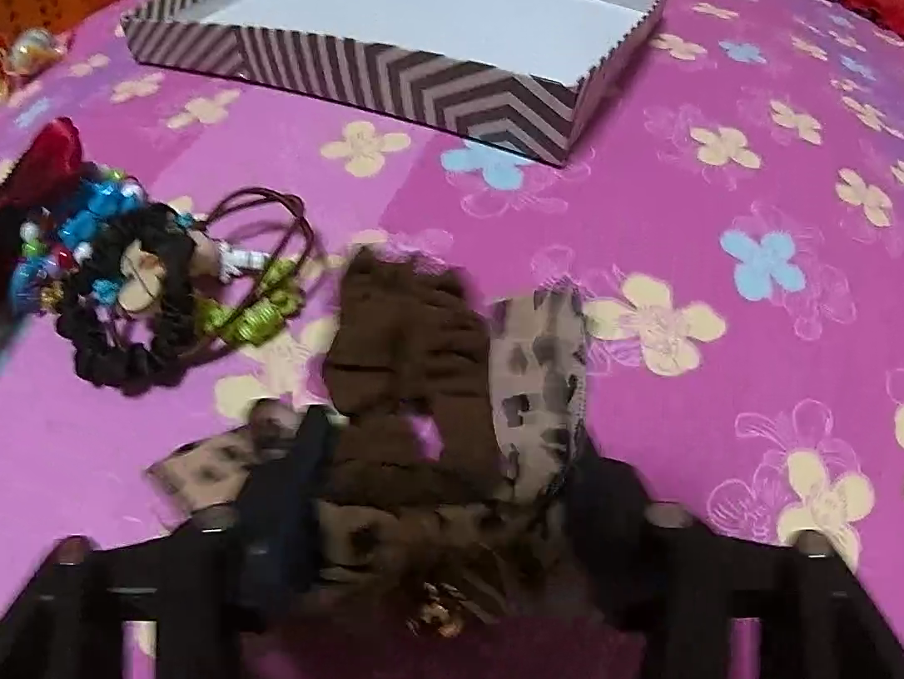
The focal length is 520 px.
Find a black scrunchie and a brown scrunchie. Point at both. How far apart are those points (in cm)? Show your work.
Black scrunchie: pixel (104, 360), depth ~ 13.4 cm
Brown scrunchie: pixel (409, 349), depth ~ 13.7 cm
Gap in the image plane ~ 9.5 cm
Depth gap = 13.7 - 13.4 = 0.3 cm
Straight-line distance = sqrt(gap in the image plane**2 + depth gap**2) = sqrt(9.5**2 + 0.3**2) = 9.5 cm
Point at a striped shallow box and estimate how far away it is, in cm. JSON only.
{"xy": [530, 116], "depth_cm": 18.7}
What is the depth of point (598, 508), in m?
0.081
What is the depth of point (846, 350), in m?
0.134
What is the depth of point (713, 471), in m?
0.116
